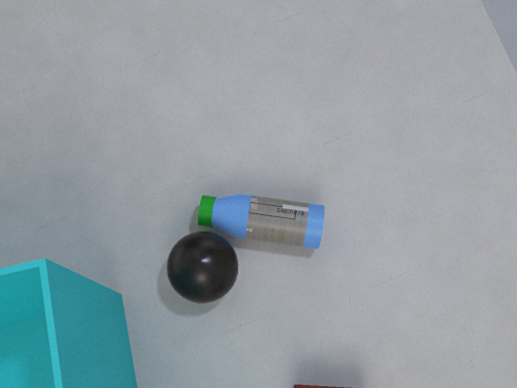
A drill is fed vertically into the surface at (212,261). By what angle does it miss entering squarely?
20°

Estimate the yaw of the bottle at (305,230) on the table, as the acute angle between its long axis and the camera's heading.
83°

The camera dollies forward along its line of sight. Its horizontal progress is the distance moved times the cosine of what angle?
74°

